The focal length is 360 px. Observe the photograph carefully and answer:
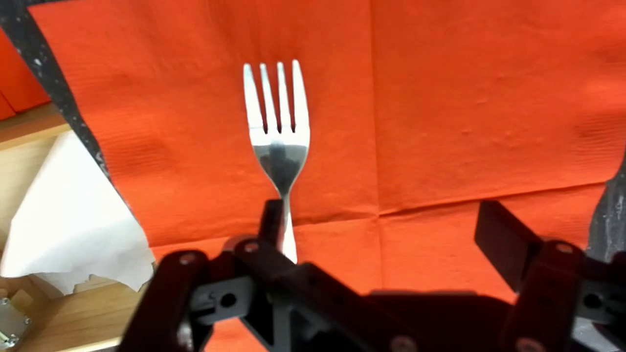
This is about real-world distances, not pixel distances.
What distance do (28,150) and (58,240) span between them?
0.099m

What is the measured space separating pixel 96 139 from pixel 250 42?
8.1 centimetres

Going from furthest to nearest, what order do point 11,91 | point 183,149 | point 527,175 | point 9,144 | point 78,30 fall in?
1. point 11,91
2. point 9,144
3. point 527,175
4. point 183,149
5. point 78,30

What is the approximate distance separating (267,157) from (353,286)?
0.105m

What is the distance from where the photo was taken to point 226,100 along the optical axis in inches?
6.16

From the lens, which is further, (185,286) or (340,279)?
(340,279)

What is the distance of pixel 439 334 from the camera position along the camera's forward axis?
82mm

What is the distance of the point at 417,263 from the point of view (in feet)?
0.710

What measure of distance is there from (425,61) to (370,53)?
0.080ft

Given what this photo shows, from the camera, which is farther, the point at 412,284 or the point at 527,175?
the point at 412,284

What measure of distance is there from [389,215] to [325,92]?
0.256 feet

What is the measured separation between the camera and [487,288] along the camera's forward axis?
232mm

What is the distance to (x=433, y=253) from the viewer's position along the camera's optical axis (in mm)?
213

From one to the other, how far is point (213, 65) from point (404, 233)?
0.133 m

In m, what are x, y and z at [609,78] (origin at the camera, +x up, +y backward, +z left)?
(0.044, -0.163, -0.133)

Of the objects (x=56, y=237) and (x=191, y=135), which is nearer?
(x=191, y=135)

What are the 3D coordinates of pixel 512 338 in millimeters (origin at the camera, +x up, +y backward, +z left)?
(-32, -71, -39)

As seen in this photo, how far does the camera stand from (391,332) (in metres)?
0.072

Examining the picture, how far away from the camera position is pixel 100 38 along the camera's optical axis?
140 mm

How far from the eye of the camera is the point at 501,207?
0.147 m

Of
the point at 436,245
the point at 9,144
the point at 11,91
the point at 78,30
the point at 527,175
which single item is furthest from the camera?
the point at 11,91

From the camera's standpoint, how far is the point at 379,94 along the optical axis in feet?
0.522

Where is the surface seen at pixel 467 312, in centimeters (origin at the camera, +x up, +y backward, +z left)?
(-3.4, -9.0, -3.8)
